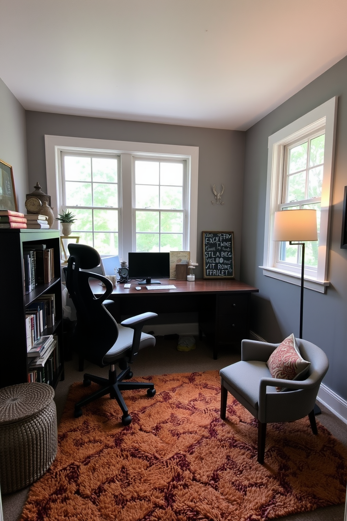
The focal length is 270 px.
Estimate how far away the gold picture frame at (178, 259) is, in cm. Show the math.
Endpoints: (175, 251), (175, 279)
True size ≈ 35.2 cm
Size in the image = 279 − 251 = 28 px
Distance from the camera = focal length × true size / size in the image = 270 × 35.2 / 28 = 339.4 cm
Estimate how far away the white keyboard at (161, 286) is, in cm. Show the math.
Endpoints: (146, 287), (176, 287)
True size ≈ 31.8 cm
Size in the image = 176 − 146 = 30 px
Distance from the camera = focal length × true size / size in the image = 270 × 31.8 / 30 = 286.2 cm
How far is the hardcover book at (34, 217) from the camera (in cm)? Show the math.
Endpoints: (24, 216), (48, 217)
True size ≈ 16.4 cm
Size in the image = √((48 − 24)² + (217 − 216)²) = 24 px
Distance from the camera = focal length × true size / size in the image = 270 × 16.4 / 24 = 184.5 cm
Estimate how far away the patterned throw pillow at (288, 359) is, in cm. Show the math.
Endpoints: (277, 346), (296, 379)
True size ≈ 23.7 cm
Size in the image = √((296 − 277)² + (379 − 346)²) = 38 px
Distance from the camera = focal length × true size / size in the image = 270 × 23.7 / 38 = 168.4 cm
